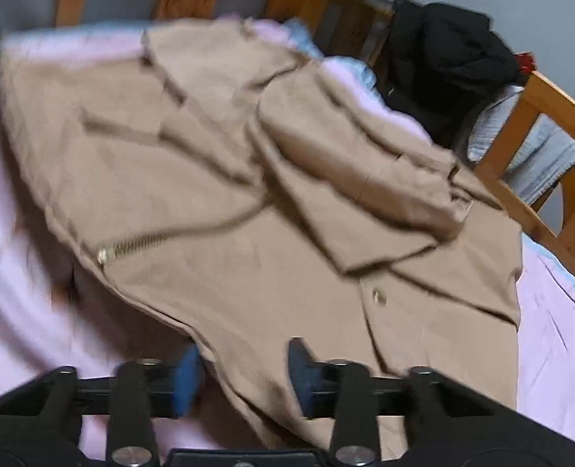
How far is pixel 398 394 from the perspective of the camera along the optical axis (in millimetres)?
87

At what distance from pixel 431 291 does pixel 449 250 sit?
0.08 metres

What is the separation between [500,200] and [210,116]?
50.3 centimetres

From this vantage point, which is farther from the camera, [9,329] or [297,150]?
[297,150]

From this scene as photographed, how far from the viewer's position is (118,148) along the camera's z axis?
0.28 meters

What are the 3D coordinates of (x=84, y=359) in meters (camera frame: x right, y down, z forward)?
(-0.105, 0.066, 0.171)

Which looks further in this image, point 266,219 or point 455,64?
point 455,64

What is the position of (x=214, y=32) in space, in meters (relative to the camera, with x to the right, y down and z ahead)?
(-0.099, -0.292, 0.488)

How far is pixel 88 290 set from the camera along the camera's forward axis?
0.20 metres

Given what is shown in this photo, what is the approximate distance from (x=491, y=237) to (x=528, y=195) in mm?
624

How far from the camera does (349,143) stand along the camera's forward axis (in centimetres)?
42.1

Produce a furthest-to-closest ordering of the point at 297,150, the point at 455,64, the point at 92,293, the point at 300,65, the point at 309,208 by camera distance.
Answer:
the point at 455,64
the point at 300,65
the point at 297,150
the point at 309,208
the point at 92,293

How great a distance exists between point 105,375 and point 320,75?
44.7cm

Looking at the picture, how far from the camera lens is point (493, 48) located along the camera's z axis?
791 millimetres

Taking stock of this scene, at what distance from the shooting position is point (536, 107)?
50.7 centimetres

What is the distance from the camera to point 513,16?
164.5 centimetres

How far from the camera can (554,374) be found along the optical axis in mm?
317

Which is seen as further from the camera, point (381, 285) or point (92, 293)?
point (381, 285)

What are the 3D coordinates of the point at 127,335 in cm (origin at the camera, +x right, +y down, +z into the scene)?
(-8.5, 5.4, 18.5)

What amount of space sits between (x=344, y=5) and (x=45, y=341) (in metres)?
0.99

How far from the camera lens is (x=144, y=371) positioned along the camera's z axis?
0.279ft

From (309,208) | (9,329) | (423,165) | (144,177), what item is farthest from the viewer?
(423,165)

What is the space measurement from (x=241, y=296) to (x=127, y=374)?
0.489 feet
